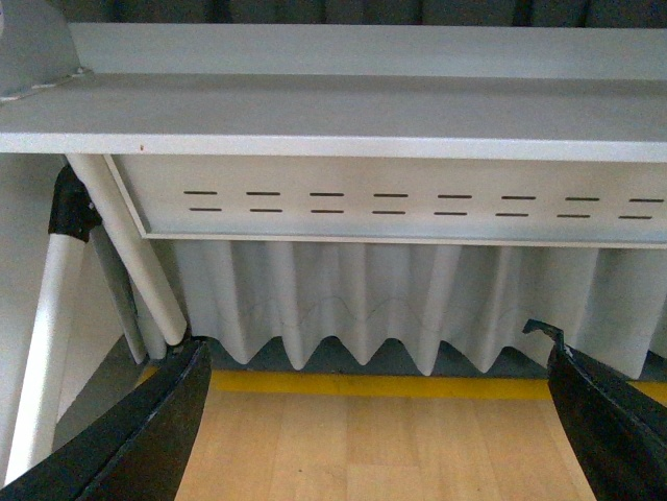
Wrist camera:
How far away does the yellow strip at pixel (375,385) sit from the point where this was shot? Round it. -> That's 31in.
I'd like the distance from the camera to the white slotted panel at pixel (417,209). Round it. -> Around 22in.
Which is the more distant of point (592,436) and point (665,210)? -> The farther one is point (665,210).
